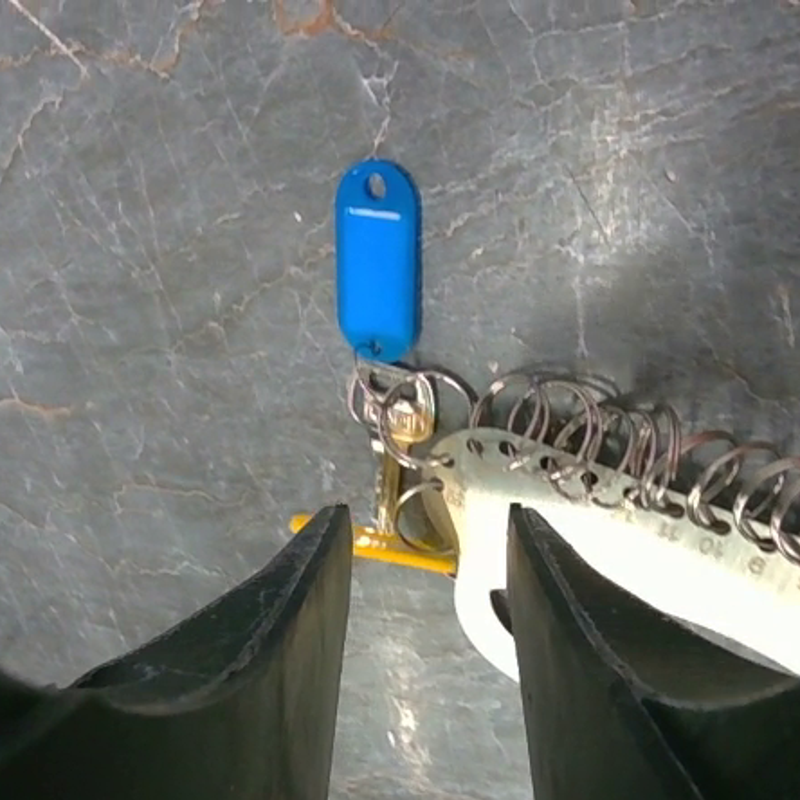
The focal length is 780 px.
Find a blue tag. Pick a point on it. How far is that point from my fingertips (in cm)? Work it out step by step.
Where the fingertips would meet: at (427, 526), depth ≈ 14.9 cm
Blue tag: at (375, 193), depth ≈ 18.2 cm
Forward = object depth - fingertip depth = 18.2 - 14.9 = 3.3 cm
Right of the fingertips ≈ -1.3 cm
Down from the fingertips ≈ -7.4 cm
Total distance = √(forward² + right² + down²) = √(3.3² + (-1.3)² + (-7.4)²) = 8.2 cm
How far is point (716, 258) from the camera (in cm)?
15.3
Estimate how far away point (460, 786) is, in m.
0.26
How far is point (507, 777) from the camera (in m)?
0.24
